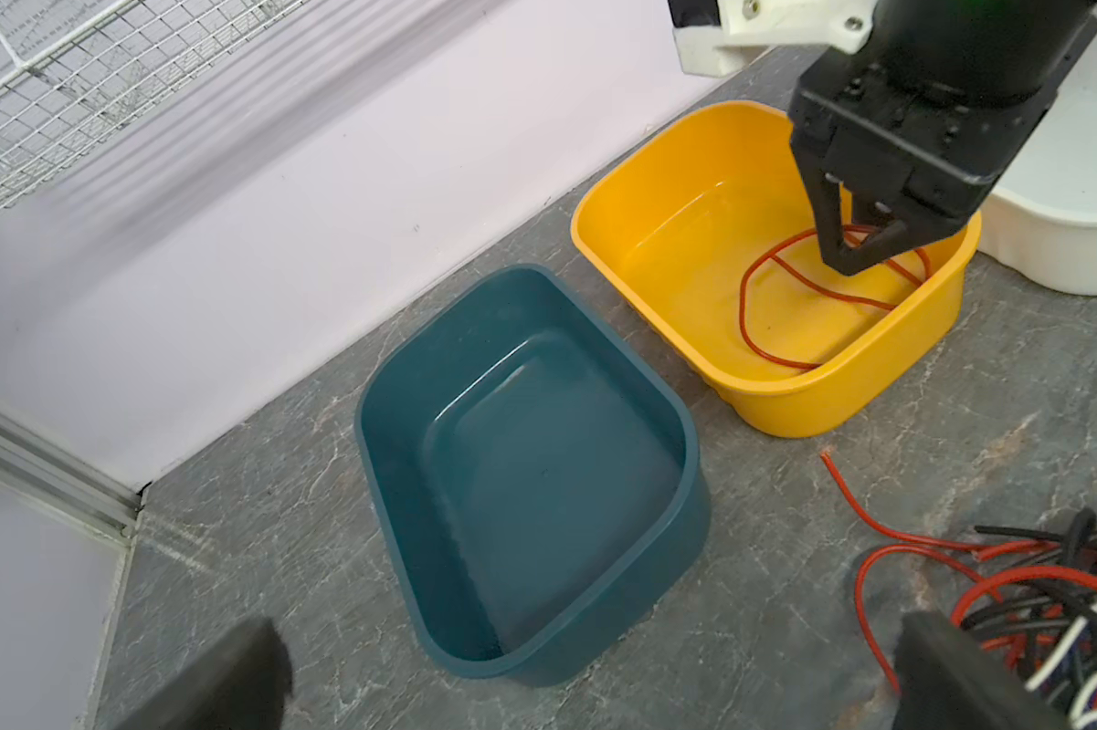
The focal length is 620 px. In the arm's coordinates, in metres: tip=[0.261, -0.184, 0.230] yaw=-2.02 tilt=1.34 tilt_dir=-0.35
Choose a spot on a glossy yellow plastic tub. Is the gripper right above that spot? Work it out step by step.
Glossy yellow plastic tub: pixel (697, 204)
Going straight down, the gripper lands: below the picture
Error right in the picture: about 0.025 m
Error up in the picture: about 0.384 m
Picture right, in the arm's axes = (cos(yaw), sin(yaw)) = (cos(-2.02), sin(-2.02)) = (-0.434, -0.901)
Picture up, in the arm's axes = (-sin(yaw), cos(yaw)) = (0.901, -0.434)
Move = error right * picture right + error up * picture up = 0.025 * (-0.434, -0.901) + 0.384 * (0.901, -0.434) = (0.335, -0.189) m
Goal = tip + move = (0.261, -0.184) + (0.335, -0.189) = (0.596, -0.373) m
Length of the move = sqrt(0.335^2 + (-0.189)^2) = 0.385 m
Lined up (within 0.02 m)? 0.385 >= 0.02, so no
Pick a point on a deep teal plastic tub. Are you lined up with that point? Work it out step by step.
Deep teal plastic tub: pixel (526, 436)
Going straight down, the gripper lands: below the picture
Error right in the picture: about -0.127 m
Error up in the picture: about 0.227 m
Picture right, in the arm's axes = (cos(yaw), sin(yaw)) = (cos(-2.02), sin(-2.02)) = (-0.434, -0.901)
Picture up, in the arm's axes = (-sin(yaw), cos(yaw)) = (0.901, -0.434)
Move = error right * picture right + error up * picture up = -0.127 * (-0.434, -0.901) + 0.227 * (0.901, -0.434) = (0.260, 0.016) m
Goal = tip + move = (0.261, -0.184) + (0.260, 0.016) = (0.521, -0.168) m
Length of the move = sqrt(0.260^2 + 0.016^2) = 0.260 m
Lined up (within 0.02 m)? 0.260 >= 0.02, so no
